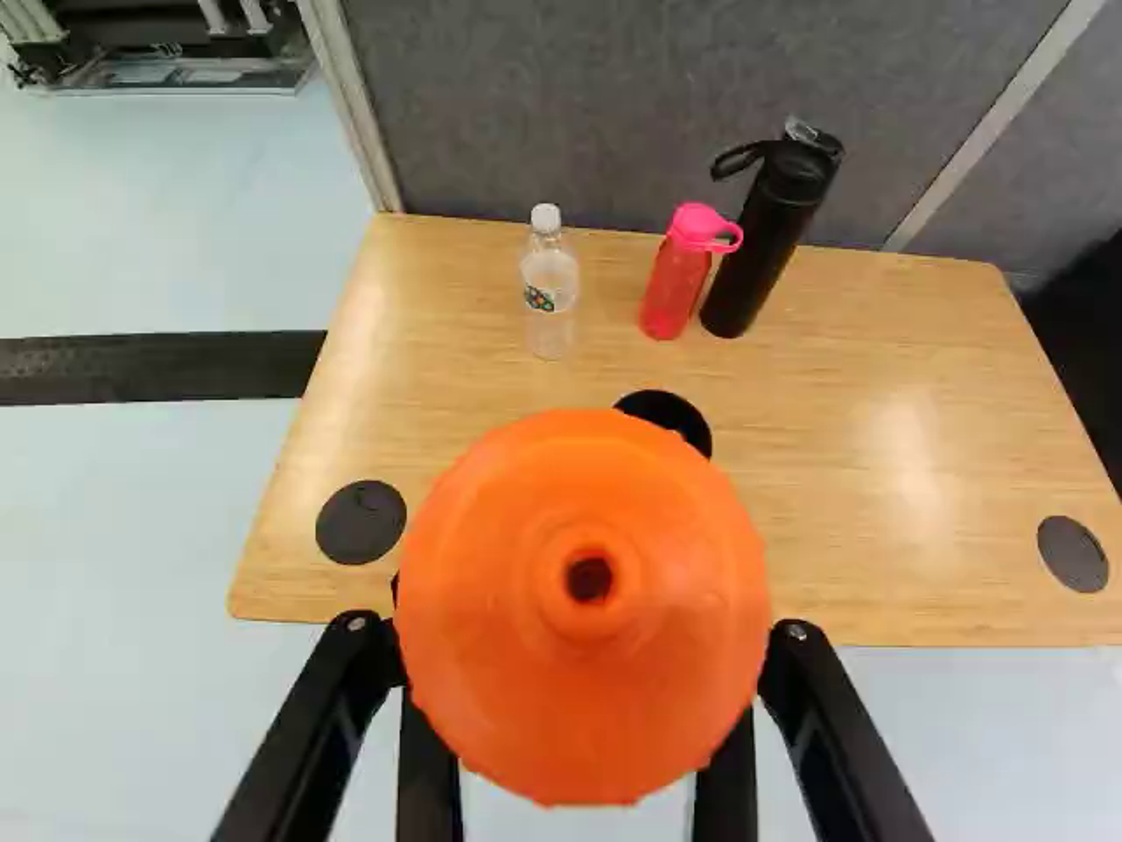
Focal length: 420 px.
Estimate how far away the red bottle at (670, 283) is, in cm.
52.3
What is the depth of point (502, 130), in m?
0.590
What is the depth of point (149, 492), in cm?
119.3
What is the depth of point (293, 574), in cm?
42.9
